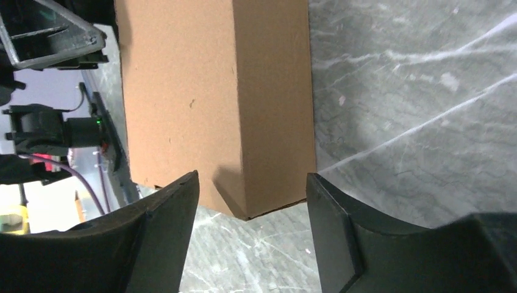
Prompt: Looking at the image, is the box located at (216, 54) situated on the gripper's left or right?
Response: left

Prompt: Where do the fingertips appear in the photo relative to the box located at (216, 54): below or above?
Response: below

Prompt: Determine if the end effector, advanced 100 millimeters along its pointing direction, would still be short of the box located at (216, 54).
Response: no

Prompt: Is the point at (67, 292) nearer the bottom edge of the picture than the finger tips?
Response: yes

